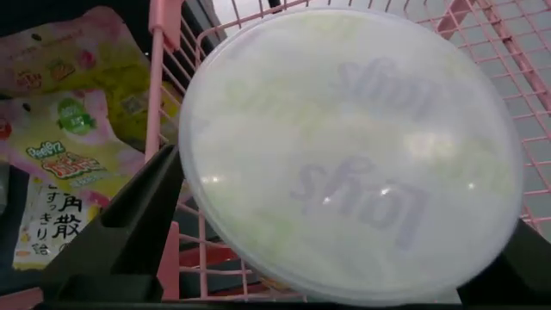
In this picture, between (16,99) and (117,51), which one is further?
(117,51)

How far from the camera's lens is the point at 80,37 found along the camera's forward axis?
281 mm

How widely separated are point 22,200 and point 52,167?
23.9cm

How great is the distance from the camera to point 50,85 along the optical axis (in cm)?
30.6

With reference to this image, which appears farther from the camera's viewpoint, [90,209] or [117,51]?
[90,209]

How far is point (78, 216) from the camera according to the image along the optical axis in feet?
1.307

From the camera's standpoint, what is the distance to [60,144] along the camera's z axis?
265 millimetres

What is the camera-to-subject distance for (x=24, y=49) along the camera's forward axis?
28.3 centimetres

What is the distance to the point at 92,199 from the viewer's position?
341 millimetres

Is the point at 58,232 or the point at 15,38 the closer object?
the point at 15,38

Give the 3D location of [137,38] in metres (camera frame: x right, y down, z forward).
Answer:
(-0.141, -0.123, 0.291)

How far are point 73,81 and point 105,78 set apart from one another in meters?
0.032

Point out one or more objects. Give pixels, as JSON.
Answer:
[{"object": "lid", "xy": [345, 155]}]

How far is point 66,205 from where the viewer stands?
1.332ft

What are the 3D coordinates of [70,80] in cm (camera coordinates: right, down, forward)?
(-22.2, -8.3, 30.5)

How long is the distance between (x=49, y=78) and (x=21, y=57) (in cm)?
2.8

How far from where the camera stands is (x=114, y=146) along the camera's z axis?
25.4cm
